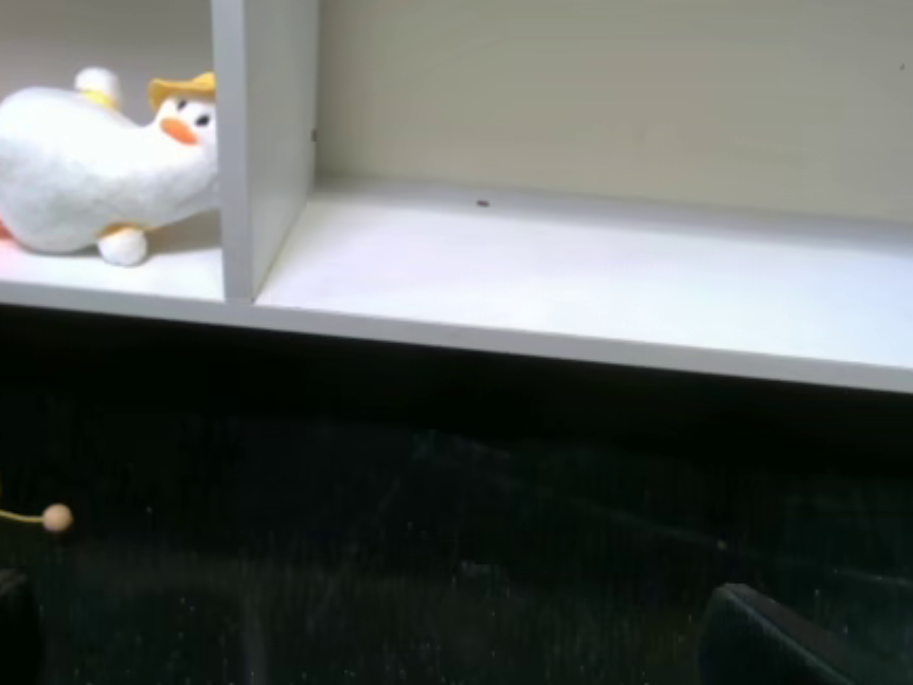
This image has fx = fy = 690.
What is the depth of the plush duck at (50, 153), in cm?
32.4
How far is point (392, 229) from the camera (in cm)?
40.0
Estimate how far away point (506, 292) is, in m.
0.338
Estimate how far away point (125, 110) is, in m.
0.364
